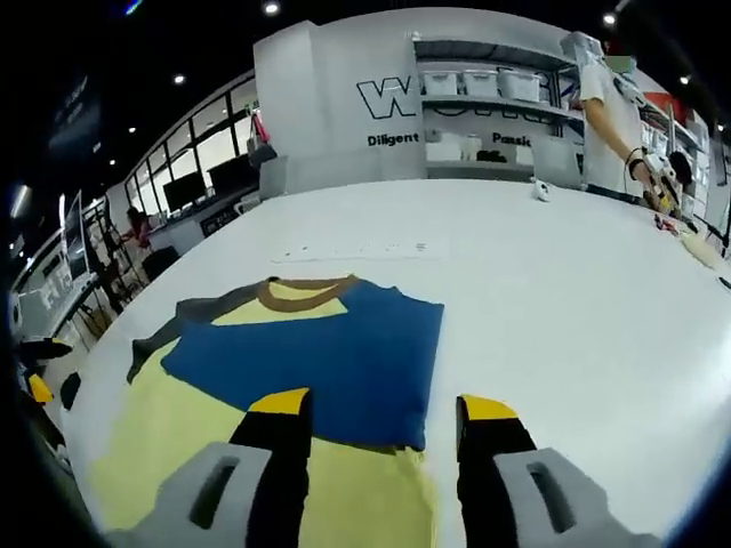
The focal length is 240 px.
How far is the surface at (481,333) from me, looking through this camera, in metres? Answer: 0.207 metres
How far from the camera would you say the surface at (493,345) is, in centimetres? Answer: 19.3 centimetres
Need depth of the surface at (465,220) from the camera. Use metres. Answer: 0.442 metres
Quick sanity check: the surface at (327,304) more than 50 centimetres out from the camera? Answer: no
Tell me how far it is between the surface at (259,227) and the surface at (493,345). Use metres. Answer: 0.638 metres
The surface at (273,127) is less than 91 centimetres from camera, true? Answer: no
